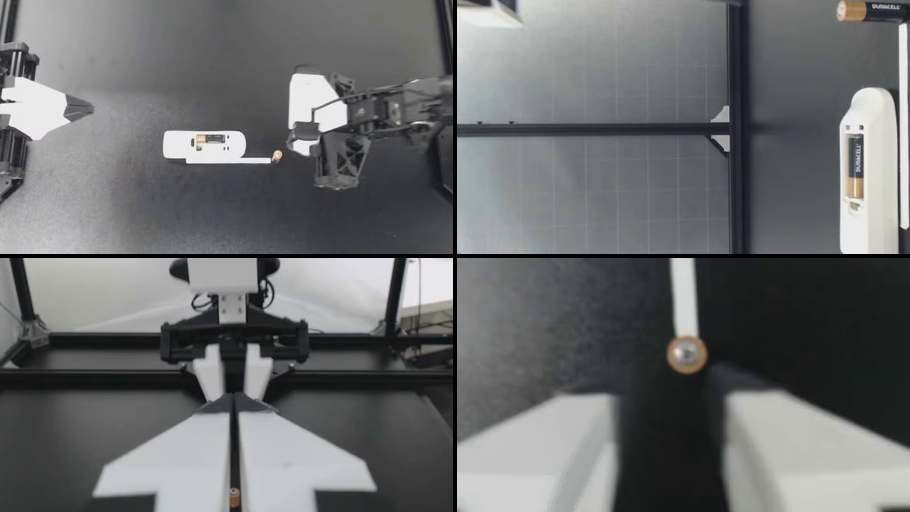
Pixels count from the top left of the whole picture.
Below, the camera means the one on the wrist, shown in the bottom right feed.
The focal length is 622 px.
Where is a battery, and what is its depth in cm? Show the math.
Pixel: (687, 354)
Edge pixels: (666, 355), (707, 355)
Size in the image = 707 − 666 = 41 px
True size ≈ 1.5 cm
Distance from the camera = focal length × true size ÷ size in the image = 622 × 1.5 ÷ 41 = 22.8 cm
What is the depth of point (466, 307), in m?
0.282
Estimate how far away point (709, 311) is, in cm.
27.7
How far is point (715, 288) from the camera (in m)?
0.277
